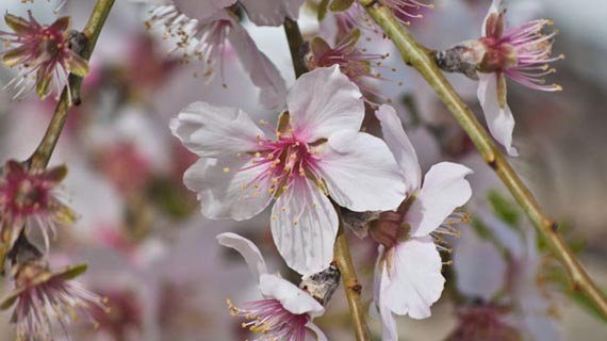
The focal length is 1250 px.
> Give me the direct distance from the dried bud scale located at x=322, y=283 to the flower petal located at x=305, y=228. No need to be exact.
It's about 1 cm.
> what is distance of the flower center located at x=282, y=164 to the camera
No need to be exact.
22 cm from the camera.
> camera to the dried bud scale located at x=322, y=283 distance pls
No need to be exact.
20 cm.
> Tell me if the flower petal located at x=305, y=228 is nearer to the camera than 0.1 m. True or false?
false
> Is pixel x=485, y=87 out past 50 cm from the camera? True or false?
false
